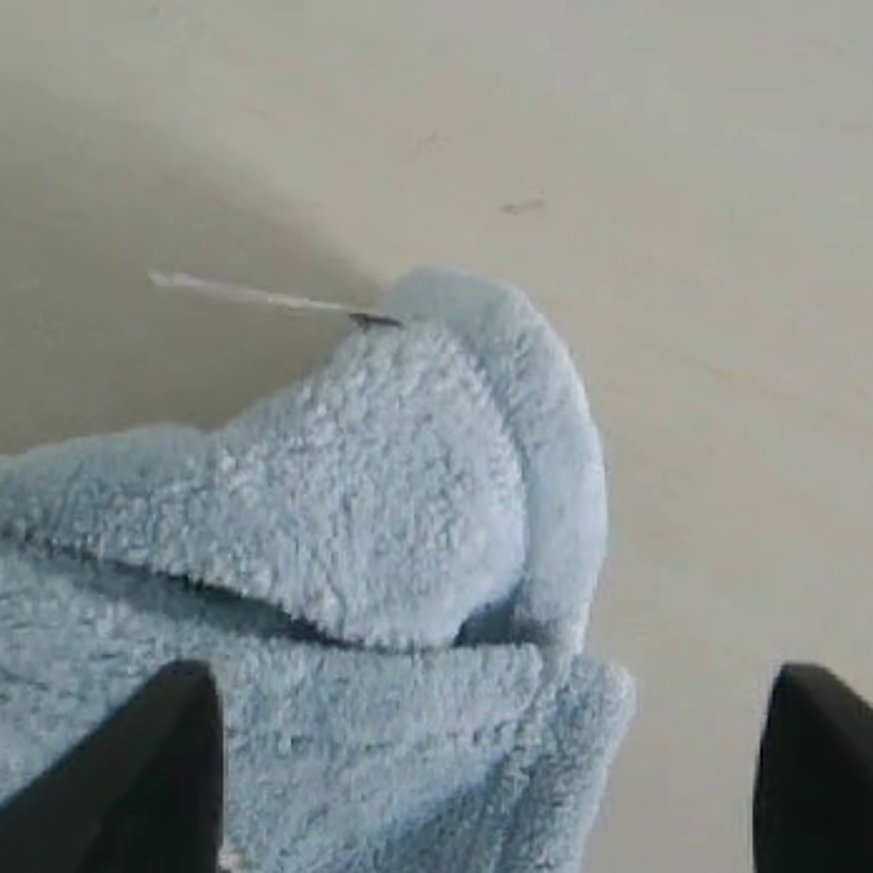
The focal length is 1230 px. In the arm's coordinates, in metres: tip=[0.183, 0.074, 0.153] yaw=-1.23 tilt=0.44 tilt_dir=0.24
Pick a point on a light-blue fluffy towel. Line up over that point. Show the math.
Light-blue fluffy towel: pixel (309, 625)
Spot straight below the gripper: (462, 637)
Error right in the image: about -0.029 m
Error up in the image: about 0.003 m
Image right, in the arm's axes = (cos(yaw), sin(yaw)) = (cos(-1.23), sin(-1.23)) = (0.334, -0.942)
Image up, in the arm's axes = (-sin(yaw), cos(yaw)) = (0.942, 0.334)
Move = error right * image right + error up * image up = -0.029 * (0.334, -0.942) + 0.003 * (0.942, 0.334) = (-0.007, 0.028) m
Goal = tip + move = (0.183, 0.074) + (-0.007, 0.028) = (0.176, 0.102) m
Distance to move = sqrt((-0.007)^2 + 0.028^2) = 0.029 m
Already lined up (within 0.02 m)? 0.029 >= 0.02, so no
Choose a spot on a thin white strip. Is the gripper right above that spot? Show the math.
Thin white strip: pixel (247, 294)
Spot straight below the gripper: (462, 637)
Error right in the image: about -0.048 m
Error up in the image: about 0.072 m
Image right, in the arm's axes = (cos(yaw), sin(yaw)) = (cos(-1.23), sin(-1.23)) = (0.334, -0.942)
Image up, in the arm's axes = (-sin(yaw), cos(yaw)) = (0.942, 0.334)
Move = error right * image right + error up * image up = -0.048 * (0.334, -0.942) + 0.072 * (0.942, 0.334) = (0.052, 0.069) m
Goal = tip + move = (0.183, 0.074) + (0.052, 0.069) = (0.235, 0.143) m
Distance to move = sqrt(0.052^2 + 0.069^2) = 0.086 m
Lined up (within 0.02 m)? 0.086 >= 0.02, so no
